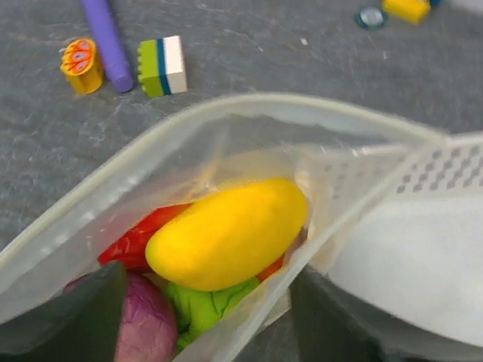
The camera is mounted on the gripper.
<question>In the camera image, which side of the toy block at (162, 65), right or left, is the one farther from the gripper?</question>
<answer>left</answer>
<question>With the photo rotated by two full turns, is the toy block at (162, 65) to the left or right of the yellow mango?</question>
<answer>left</answer>
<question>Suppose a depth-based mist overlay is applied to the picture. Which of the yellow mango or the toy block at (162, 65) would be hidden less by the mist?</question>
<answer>the yellow mango</answer>
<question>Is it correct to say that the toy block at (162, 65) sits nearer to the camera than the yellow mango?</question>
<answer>no</answer>
